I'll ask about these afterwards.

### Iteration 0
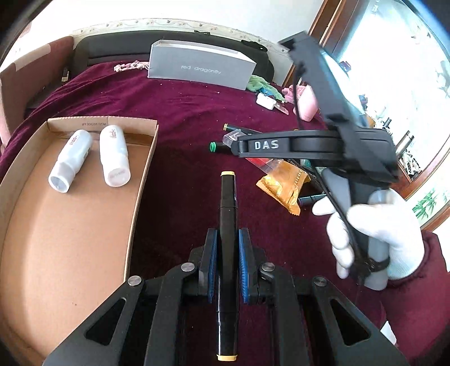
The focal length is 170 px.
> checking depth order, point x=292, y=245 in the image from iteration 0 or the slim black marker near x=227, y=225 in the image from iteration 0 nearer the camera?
I'd say the slim black marker near x=227, y=225 in the image from iteration 0.

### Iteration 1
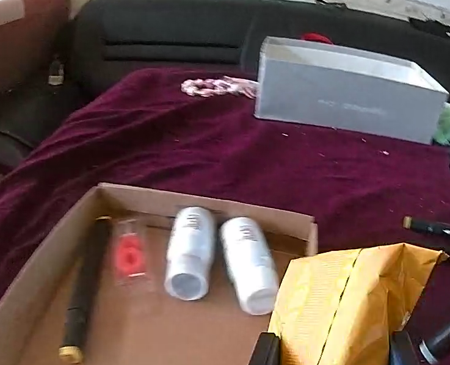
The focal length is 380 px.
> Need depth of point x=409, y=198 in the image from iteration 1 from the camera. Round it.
It's roughly 40cm from the lens.

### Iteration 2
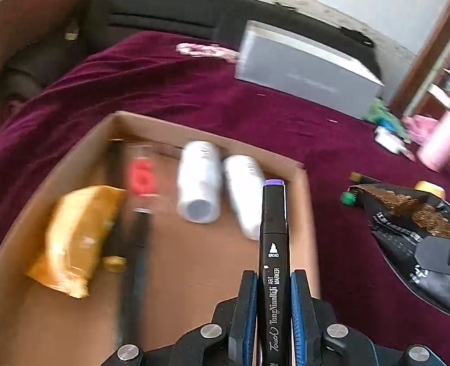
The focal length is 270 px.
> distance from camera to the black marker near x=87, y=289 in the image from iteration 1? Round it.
It's about 25cm away.
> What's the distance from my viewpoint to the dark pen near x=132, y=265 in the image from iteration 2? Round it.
The camera is 16cm from the dark pen near x=132, y=265 in the image from iteration 2.

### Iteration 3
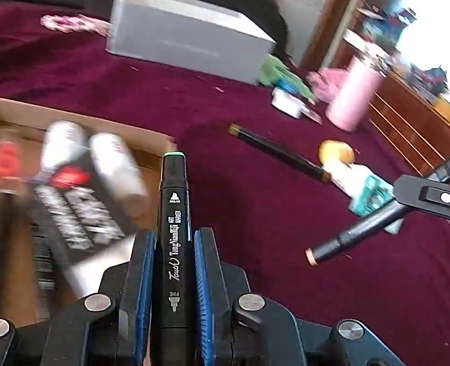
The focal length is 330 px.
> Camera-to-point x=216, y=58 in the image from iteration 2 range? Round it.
That's 52cm.
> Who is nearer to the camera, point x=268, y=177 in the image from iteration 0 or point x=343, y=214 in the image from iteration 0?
Should be point x=343, y=214 in the image from iteration 0.
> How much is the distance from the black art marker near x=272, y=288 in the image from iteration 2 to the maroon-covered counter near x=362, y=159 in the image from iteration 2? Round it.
Around 36cm.
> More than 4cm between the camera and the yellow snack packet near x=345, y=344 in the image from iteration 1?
yes
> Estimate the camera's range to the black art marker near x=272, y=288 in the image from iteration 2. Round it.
The depth is 10cm.
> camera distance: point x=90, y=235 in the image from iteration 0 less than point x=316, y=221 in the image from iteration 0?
yes
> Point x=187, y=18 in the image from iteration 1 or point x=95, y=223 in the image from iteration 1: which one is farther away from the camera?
Farther: point x=187, y=18 in the image from iteration 1
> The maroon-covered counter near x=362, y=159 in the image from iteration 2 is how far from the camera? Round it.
Close to 39cm.
